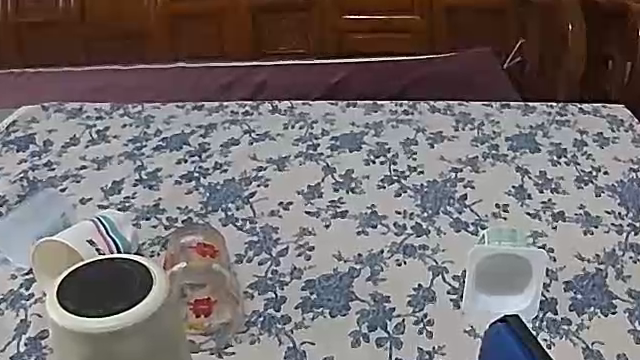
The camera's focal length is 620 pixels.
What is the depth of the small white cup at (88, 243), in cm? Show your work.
Actual span ≈ 9.8 cm
Edges: (33, 268), (131, 224)
Span in pixels = √((131 − 33)² + (268 − 224)²) = 107 px
Distance from the camera = focal length × actual span / span in pixels = 620 × 9.8 / 107 = 56.8 cm
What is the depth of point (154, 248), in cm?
59.7
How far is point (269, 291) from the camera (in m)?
0.517
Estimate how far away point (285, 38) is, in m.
1.529
